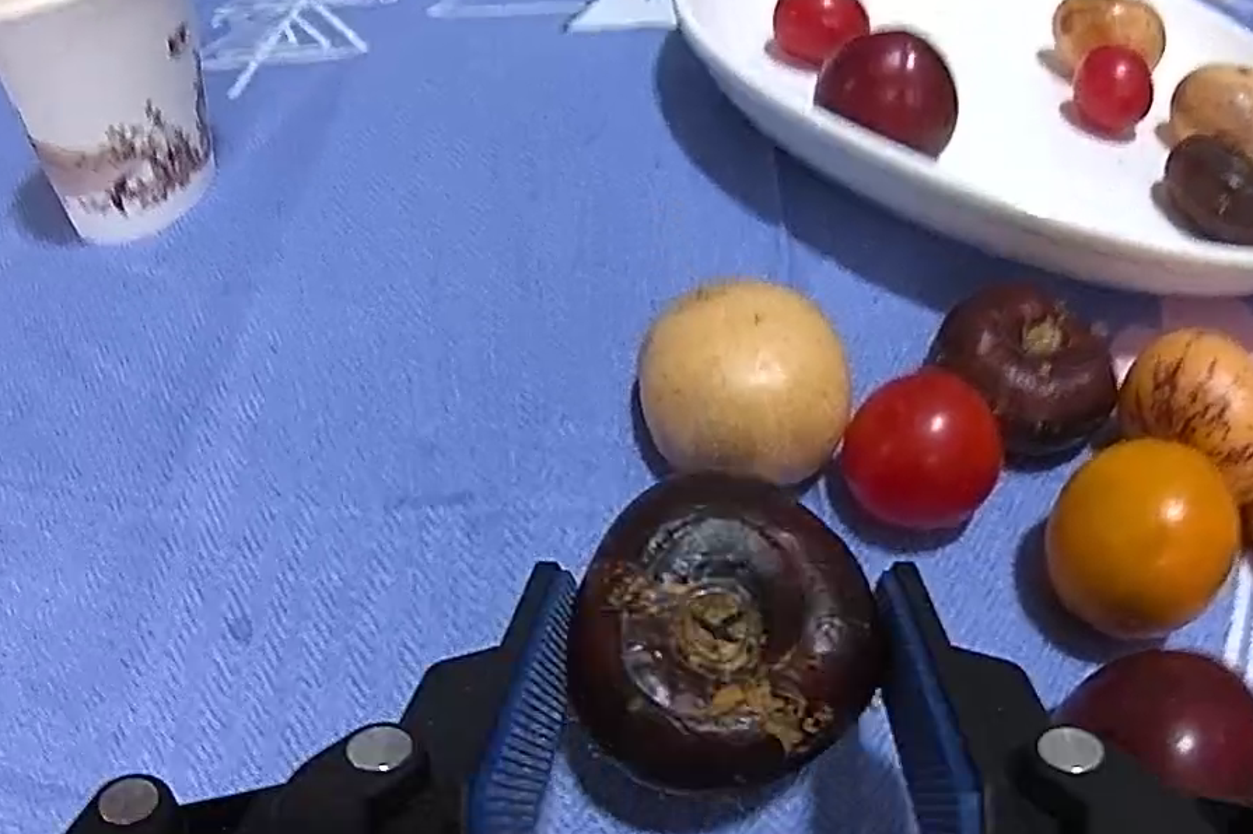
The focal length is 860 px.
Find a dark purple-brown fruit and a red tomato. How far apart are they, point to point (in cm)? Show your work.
Dark purple-brown fruit: at (723, 624), depth ≈ 10.7 cm
Red tomato: at (926, 434), depth ≈ 15.1 cm
Difference across the image ≈ 4.2 cm
Depth difference = 15.1 - 10.7 = 4.4 cm
Distance = √(difference across the image² + depth difference²) = √(4.2² + 4.4²) = 6.1 cm
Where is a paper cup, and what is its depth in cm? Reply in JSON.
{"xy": [86, 24], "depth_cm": 15.9}
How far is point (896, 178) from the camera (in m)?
0.193
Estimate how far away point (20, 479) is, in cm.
14.7
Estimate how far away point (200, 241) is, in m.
0.209
